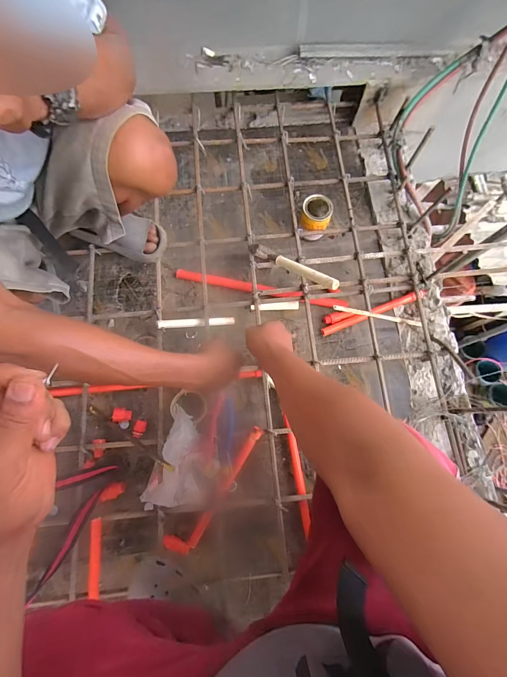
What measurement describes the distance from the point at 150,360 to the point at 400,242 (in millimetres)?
816

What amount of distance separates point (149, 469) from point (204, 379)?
0.42m

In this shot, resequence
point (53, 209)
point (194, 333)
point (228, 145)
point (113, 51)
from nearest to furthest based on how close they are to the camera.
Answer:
point (113, 51) < point (53, 209) < point (194, 333) < point (228, 145)

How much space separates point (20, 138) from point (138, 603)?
2.269ft

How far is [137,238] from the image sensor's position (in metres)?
0.83

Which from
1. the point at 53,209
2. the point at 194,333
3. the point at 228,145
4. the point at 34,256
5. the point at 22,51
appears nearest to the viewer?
the point at 22,51

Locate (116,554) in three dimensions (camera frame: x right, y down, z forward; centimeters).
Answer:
(-32.5, 51.0, 73.3)

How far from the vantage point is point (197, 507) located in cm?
74.4

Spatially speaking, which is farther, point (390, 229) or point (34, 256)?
point (390, 229)

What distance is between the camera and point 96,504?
724 mm

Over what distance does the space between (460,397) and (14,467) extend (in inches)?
37.83

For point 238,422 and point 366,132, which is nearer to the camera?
point 238,422

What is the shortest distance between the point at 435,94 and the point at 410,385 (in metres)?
0.90

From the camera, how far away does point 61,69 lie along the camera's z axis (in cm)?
39.1

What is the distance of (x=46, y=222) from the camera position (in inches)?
23.84

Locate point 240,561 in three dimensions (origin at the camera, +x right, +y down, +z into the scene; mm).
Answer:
(-31, 522, 725)

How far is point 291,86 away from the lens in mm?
948

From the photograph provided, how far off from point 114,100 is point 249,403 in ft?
2.20

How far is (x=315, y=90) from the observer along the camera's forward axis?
957 mm

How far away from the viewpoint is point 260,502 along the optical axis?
75.7cm

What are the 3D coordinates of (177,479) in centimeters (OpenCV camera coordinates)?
(-17.0, 31.6, 69.4)

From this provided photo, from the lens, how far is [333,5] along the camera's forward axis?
0.86 metres

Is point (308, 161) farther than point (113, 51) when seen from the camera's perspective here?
Yes
